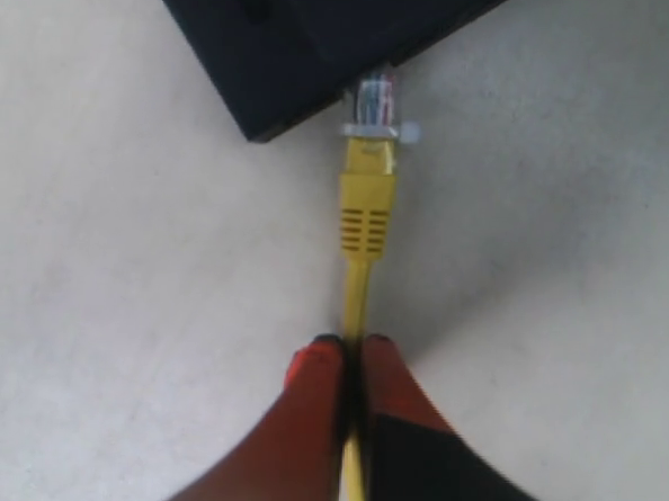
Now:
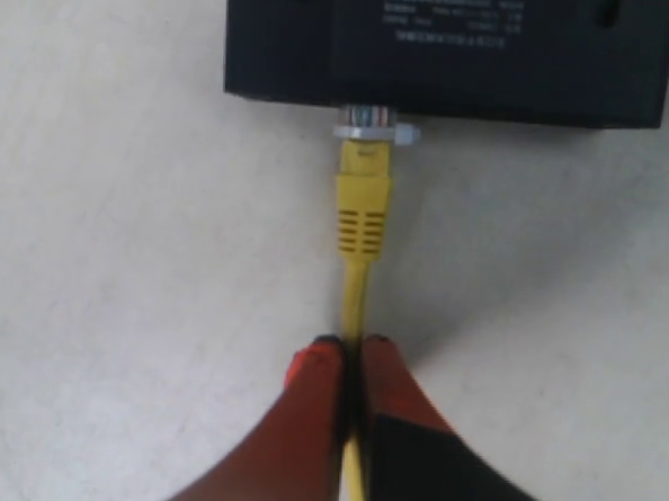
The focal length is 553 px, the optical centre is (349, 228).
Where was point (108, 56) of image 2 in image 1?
[54, 31]
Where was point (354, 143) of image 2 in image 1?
moved
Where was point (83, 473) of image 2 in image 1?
[29, 462]
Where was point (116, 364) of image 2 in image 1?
[63, 351]
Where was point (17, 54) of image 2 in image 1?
out of view
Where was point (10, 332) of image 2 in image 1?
out of view
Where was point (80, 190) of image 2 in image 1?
[24, 171]
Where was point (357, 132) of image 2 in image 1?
moved
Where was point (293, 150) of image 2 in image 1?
hidden
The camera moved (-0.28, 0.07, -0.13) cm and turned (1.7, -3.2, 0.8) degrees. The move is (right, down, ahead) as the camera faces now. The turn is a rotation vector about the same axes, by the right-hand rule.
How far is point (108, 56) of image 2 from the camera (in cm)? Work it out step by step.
Same point in image 1: (54, 31)
Lens distortion: small
Corrected for the turn = (54, 31) rotated by (-1.7, 3.2, -0.8) degrees = (93, 58)
Parallax in x = 93 - 108 = -15 px
Pixels from centre = 93 - 349 = -256 px
Depth = (focal length * move right - pixels from centre * move ahead) / parallax = (553 * (-0.28) - (-256) * (-0.13)) / (-15) = (-154.84 - 33.28) / (-15) = -188.12 / (-15) = 12.5 cm
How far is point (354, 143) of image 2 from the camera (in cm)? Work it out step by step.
Same point in image 1: it moved, so can't triangulate
Depth: about 10.0 cm
